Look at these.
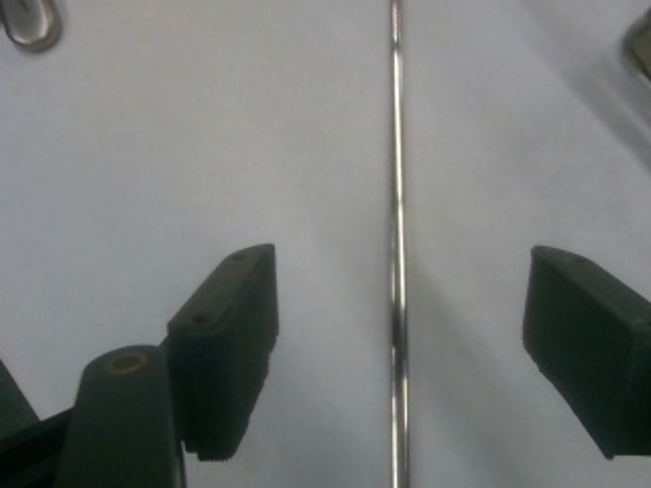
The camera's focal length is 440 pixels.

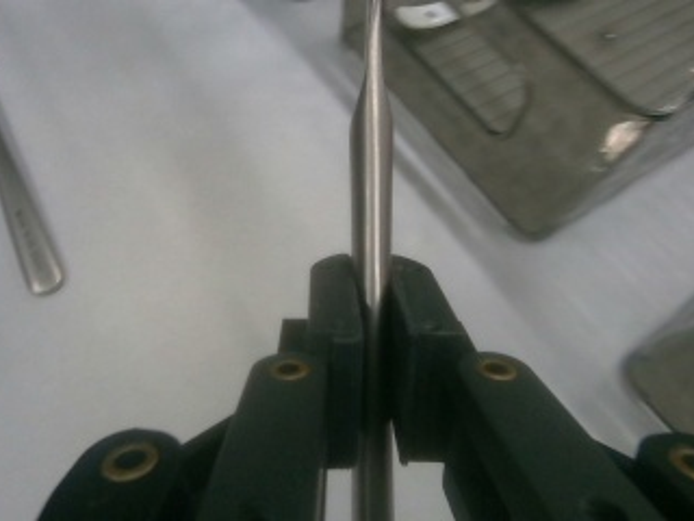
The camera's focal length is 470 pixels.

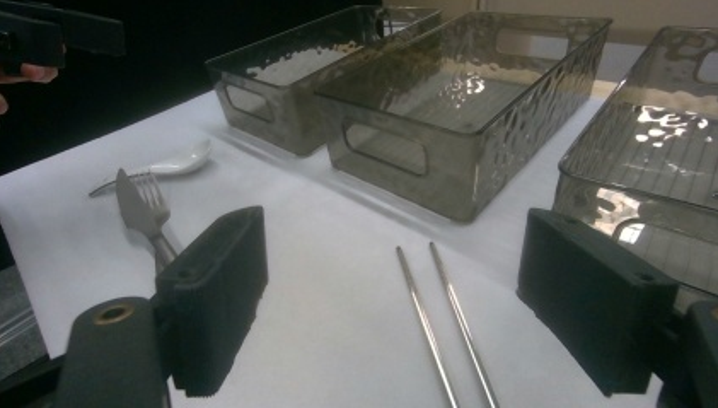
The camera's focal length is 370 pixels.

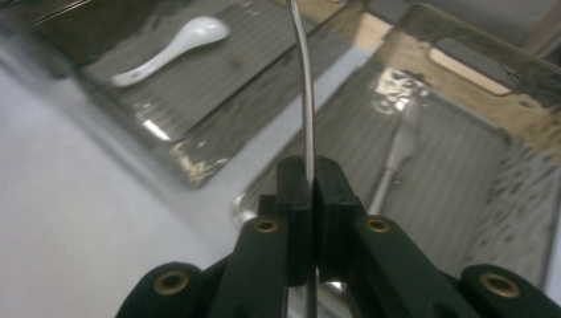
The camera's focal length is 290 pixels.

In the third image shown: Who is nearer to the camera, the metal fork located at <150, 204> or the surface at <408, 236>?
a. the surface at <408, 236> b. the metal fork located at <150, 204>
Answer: a
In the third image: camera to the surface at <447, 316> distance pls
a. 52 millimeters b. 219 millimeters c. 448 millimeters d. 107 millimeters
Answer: b
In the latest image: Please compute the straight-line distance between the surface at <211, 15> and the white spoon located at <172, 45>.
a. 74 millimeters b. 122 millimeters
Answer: a
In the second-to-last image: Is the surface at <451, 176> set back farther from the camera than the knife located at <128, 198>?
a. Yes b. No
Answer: b
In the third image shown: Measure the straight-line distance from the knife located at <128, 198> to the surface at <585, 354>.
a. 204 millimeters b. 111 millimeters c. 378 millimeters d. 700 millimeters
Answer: c
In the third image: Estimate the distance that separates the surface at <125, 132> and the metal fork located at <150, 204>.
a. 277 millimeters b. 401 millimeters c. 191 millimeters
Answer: c
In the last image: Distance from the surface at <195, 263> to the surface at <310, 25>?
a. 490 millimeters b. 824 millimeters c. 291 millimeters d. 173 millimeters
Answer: c
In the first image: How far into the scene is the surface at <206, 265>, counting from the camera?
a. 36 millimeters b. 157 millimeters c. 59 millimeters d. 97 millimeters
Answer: b
